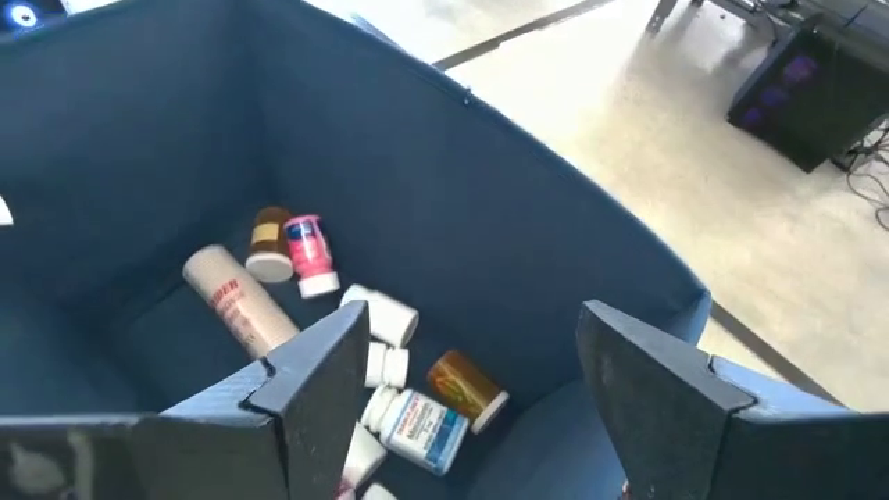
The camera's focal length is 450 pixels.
Name the horizontal side of the gripper, as seen in the picture, where the white bottle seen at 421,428 is.
A: right
B: left
Answer: B
in the photo, does the white bottle have to go down or up to get to the white cap seen at 322,284?
A: up
B: down
Answer: A
Looking across the image horizontally, which side of the gripper fingers is the white cap seen at 322,284 on?
A: left
B: right
Answer: A
